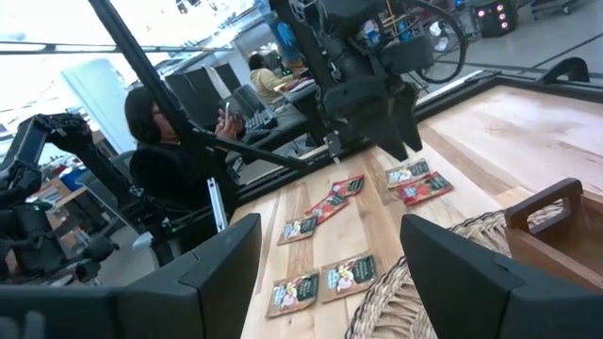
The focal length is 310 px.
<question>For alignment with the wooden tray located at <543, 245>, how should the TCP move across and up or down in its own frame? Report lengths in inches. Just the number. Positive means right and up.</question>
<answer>+7.2, -3.4</answer>
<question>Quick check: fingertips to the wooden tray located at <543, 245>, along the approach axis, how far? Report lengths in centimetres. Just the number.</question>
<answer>11.3</answer>
